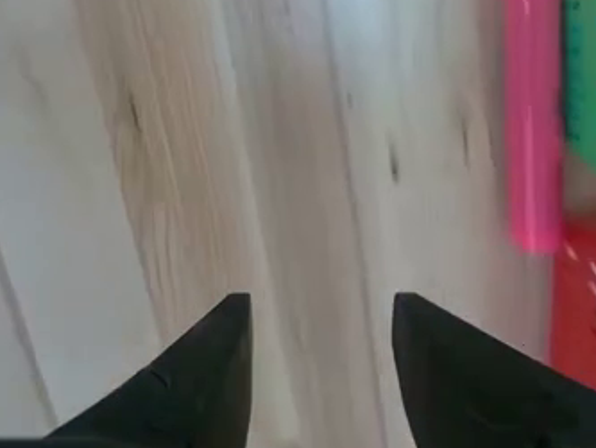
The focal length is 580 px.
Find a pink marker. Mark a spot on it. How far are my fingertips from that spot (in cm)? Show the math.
Where the fingertips would meet: at (323, 312), depth ≈ 10.9 cm
Pink marker: at (528, 67), depth ≈ 18.6 cm
Ahead = object depth − fingertip depth = 18.6 − 10.9 = 7.7 cm
Right of the fingertips ≈ 7.4 cm
Down from the fingertips ≈ -6.5 cm
Total distance = √(ahead² + right² + down²) = √(7.7² + 7.4² + (-6.5)²) = 12.5 cm
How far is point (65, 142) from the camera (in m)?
0.186
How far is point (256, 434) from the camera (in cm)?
22.8
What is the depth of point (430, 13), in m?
0.191
